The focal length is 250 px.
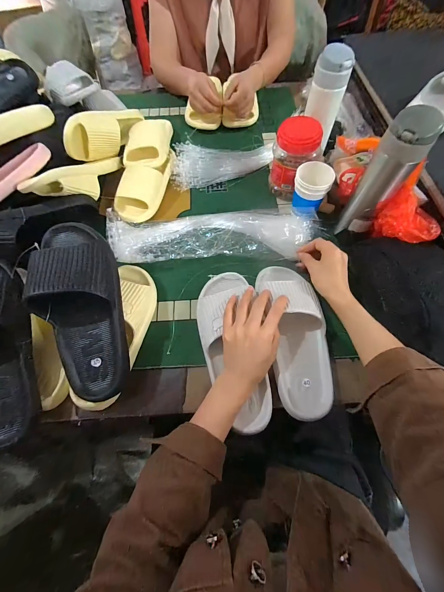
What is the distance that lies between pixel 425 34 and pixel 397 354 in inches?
44.59

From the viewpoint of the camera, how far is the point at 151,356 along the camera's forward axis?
0.425m

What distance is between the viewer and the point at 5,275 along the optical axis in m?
0.409

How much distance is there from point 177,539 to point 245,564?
0.075 metres

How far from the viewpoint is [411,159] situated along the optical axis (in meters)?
0.375

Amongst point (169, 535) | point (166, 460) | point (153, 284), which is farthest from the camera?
point (153, 284)

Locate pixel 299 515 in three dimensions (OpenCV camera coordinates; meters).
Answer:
(0.090, 0.257, 0.293)

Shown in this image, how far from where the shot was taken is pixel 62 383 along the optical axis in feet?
1.305

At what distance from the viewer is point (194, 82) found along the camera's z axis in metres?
0.656

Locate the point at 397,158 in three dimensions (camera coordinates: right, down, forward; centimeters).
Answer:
(26.3, -20.7, 37.4)

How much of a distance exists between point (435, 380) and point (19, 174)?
0.765 meters

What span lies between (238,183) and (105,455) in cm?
83.7

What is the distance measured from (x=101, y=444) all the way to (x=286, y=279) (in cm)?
71.2

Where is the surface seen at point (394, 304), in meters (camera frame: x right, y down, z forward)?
(0.270, 0.013, 0.391)

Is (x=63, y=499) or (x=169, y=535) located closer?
(x=169, y=535)

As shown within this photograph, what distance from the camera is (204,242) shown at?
0.512 m

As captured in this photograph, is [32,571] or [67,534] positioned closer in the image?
[32,571]

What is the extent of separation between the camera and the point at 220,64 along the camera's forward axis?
2.799ft

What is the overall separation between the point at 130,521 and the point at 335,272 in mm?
424

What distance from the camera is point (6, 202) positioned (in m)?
0.500

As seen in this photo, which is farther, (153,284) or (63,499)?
(63,499)

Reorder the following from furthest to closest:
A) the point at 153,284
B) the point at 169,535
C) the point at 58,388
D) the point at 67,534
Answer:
the point at 67,534 > the point at 153,284 > the point at 58,388 > the point at 169,535

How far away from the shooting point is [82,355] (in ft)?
1.206
